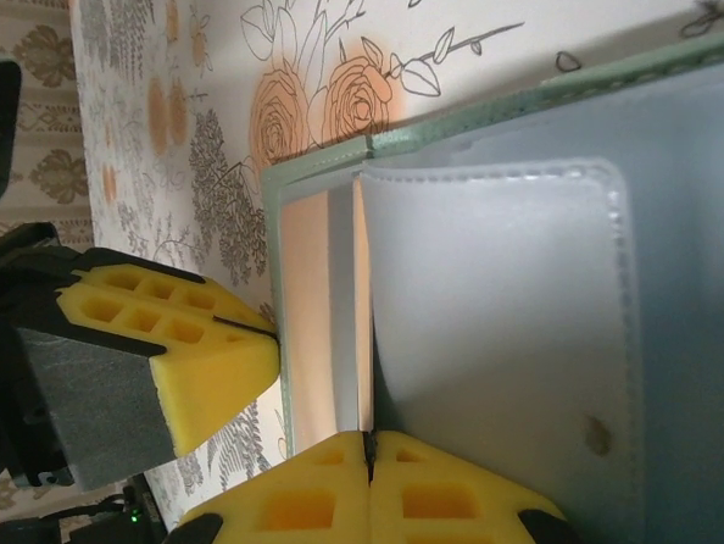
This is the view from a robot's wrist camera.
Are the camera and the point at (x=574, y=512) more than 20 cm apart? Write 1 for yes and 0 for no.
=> 0
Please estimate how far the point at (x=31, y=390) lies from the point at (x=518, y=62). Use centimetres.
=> ~14.0 cm
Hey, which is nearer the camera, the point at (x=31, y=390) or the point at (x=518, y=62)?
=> The point at (x=518, y=62).
